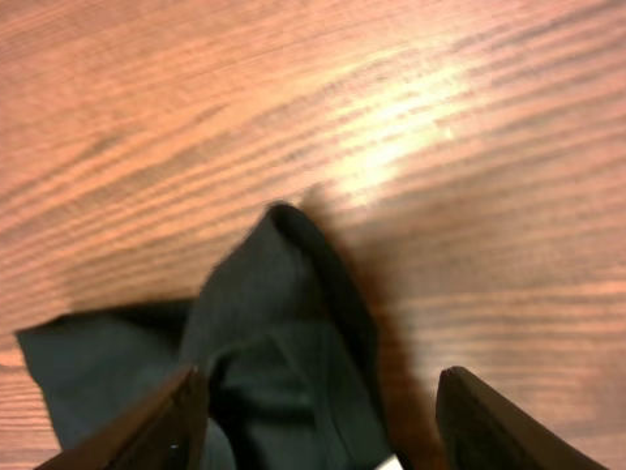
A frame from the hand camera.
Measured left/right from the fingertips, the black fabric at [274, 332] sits 0.019 metres left.
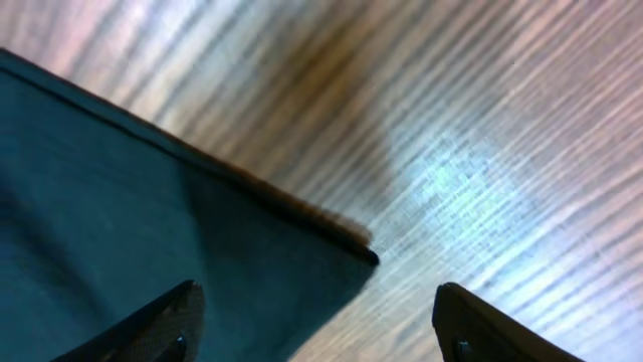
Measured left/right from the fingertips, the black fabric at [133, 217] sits 0.069 metres left.
